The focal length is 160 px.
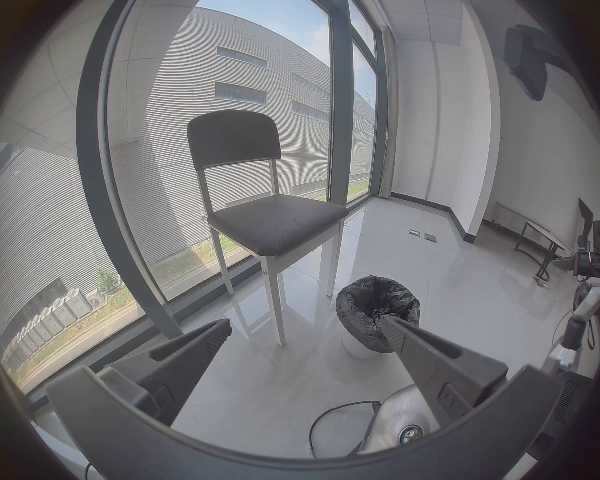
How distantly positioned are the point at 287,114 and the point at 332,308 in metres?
1.122

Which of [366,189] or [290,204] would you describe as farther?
[366,189]

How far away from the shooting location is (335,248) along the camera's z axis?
646 mm

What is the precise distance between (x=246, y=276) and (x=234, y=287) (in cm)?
9.4

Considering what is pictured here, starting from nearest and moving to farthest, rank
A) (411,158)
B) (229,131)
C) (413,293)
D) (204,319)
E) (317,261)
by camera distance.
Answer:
(229,131)
(204,319)
(413,293)
(317,261)
(411,158)

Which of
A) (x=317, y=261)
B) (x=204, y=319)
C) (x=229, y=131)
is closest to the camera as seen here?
(x=229, y=131)

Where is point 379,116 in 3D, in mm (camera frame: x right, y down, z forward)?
(1241, -1954, 1966)

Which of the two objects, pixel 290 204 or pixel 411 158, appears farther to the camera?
pixel 411 158

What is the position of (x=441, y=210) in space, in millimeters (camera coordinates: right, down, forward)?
(2379, -518, 2167)

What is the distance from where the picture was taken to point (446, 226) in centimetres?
159.6

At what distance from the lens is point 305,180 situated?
46.36 inches

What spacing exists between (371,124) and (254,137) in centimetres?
229.2

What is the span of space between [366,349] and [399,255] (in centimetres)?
83.6

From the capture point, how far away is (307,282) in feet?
2.845

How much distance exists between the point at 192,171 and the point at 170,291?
0.543 metres

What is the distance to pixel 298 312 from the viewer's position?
690 millimetres

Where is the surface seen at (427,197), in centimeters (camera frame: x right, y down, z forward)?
(220.5, -75.3, 229.9)

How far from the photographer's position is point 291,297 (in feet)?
2.512

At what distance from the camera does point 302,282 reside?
0.858 m

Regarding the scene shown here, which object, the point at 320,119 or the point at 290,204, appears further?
the point at 320,119

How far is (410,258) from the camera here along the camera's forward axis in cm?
103.6

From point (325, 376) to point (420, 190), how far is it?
3.048 meters

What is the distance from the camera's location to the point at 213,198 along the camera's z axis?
63.2cm
